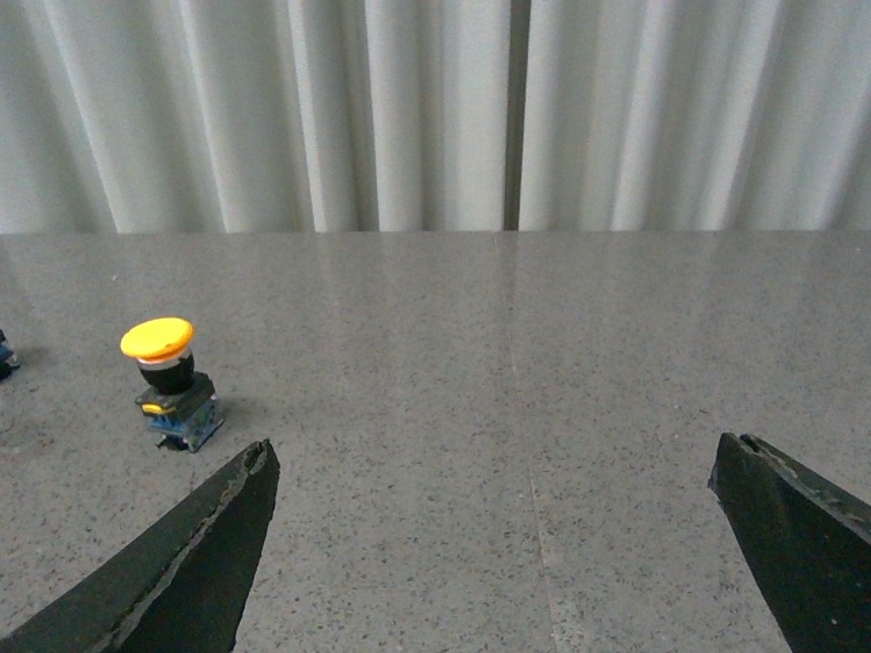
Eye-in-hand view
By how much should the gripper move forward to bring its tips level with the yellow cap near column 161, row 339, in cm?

18.8 centimeters

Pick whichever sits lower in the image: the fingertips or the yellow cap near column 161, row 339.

The fingertips

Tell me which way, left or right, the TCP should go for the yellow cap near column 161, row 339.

Left

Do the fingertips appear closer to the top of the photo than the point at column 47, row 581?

Yes

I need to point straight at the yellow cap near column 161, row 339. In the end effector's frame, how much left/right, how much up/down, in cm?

Left: 16.5 centimeters, down: 8.8 centimeters

